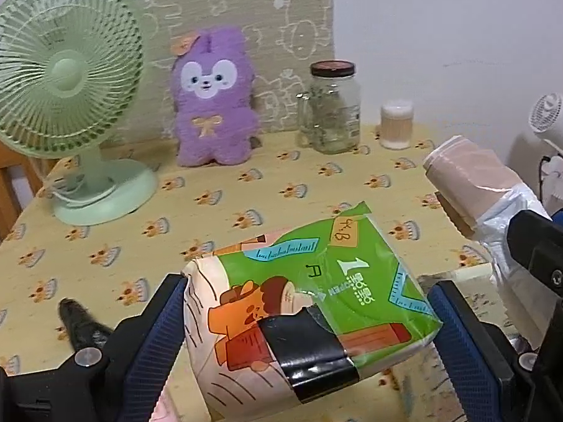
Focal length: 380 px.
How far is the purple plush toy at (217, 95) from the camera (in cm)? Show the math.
True span ~ 12.2 cm
Edges: (174, 100), (250, 93)
Span in the image = sqrt((250 - 174)**2 + (100 - 93)**2) = 76 px
Depth = focal length * true span / span in the image = 380 * 12.2 / 76 = 61.0 cm
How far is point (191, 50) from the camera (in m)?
0.58
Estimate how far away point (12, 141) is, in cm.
34.0
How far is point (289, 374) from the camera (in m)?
0.09
